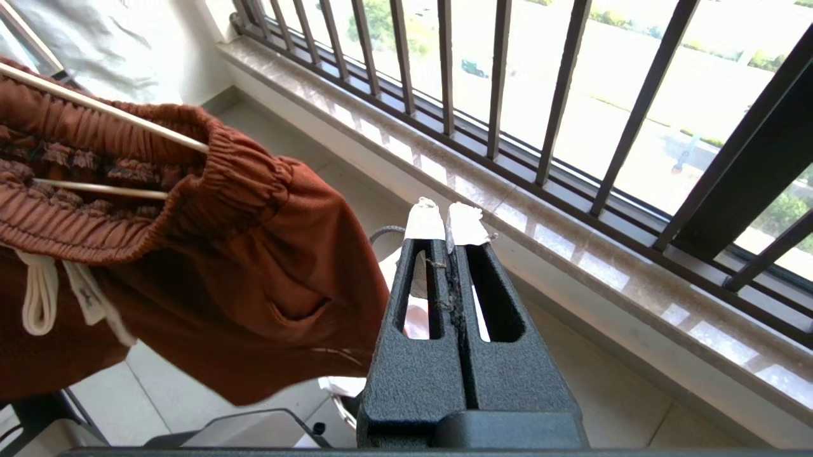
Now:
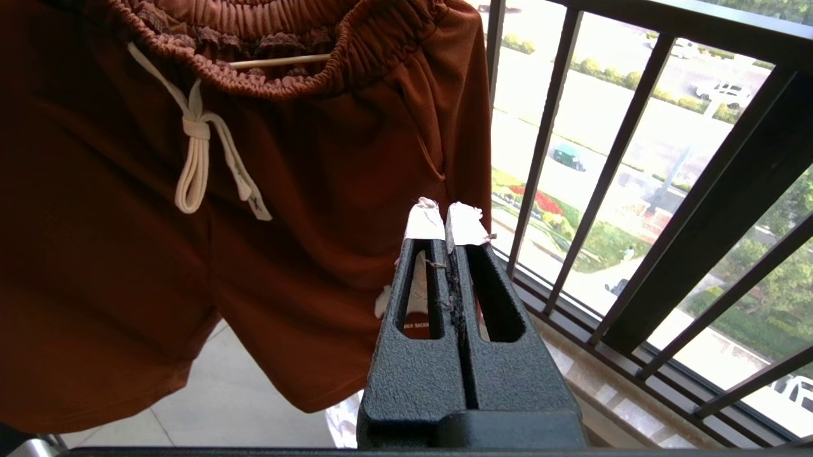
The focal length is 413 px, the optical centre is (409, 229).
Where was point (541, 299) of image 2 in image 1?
[586, 198]
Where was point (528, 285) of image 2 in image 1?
[567, 182]
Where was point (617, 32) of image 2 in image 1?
out of view
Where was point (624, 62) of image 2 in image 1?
out of view
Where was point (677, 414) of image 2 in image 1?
[783, 336]
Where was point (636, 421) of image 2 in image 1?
[723, 346]
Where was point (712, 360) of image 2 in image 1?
out of view
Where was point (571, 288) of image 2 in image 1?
[625, 185]
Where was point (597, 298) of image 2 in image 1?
[664, 191]
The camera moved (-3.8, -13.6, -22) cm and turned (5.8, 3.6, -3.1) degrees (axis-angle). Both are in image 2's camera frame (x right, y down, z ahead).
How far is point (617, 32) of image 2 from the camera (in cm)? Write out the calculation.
Same point in image 1: out of view, so can't triangulate
Depth ~ 58.6 cm
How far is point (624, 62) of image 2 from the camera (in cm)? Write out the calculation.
Same point in image 1: out of view, so can't triangulate
Depth ~ 60.8 cm
